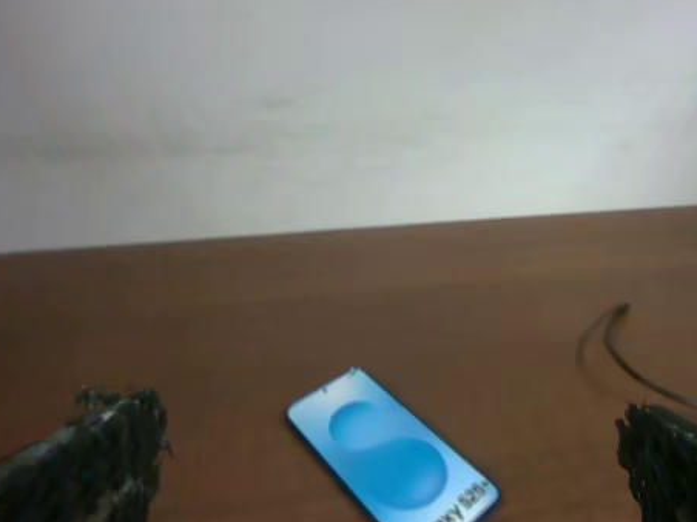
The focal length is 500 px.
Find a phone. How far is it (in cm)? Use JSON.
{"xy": [414, 482], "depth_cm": 33.2}
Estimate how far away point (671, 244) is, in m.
0.629
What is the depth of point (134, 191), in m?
0.602
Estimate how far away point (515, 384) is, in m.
0.421
